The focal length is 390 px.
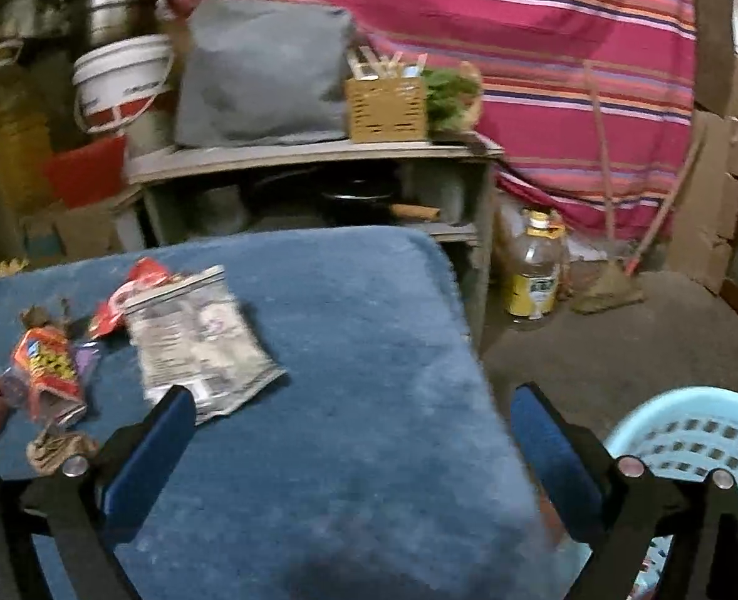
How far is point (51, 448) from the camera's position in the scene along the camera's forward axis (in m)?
0.158

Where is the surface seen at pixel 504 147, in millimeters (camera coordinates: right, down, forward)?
(423, -463, 1078)

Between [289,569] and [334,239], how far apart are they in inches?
13.38

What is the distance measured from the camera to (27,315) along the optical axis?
0.840ft

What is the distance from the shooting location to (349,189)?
78.9cm

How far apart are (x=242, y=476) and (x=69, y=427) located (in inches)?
6.01

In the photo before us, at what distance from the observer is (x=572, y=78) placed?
96.3 centimetres

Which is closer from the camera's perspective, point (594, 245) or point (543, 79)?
point (543, 79)

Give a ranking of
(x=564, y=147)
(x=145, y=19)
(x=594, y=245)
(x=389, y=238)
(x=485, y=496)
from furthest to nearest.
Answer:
(x=594, y=245) > (x=564, y=147) > (x=145, y=19) > (x=389, y=238) > (x=485, y=496)

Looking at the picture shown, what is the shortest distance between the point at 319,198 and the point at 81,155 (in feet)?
1.811

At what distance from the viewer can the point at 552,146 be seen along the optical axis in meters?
1.068

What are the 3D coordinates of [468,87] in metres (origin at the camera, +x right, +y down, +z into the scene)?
(0.251, -0.513, 0.818)

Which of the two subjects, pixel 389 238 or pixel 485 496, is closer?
pixel 485 496

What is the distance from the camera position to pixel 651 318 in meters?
1.057

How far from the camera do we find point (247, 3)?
632 millimetres

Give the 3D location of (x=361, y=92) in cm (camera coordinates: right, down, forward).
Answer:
(-1.1, -39.9, 67.0)

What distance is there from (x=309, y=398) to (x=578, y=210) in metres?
1.243

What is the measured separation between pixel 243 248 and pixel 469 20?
3.072 ft

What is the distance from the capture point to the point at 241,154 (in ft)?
2.389

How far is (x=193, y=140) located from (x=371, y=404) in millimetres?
894

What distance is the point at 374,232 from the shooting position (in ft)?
1.453

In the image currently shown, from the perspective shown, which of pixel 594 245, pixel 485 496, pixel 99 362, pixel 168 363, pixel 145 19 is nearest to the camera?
pixel 485 496

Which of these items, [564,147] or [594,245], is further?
[594,245]
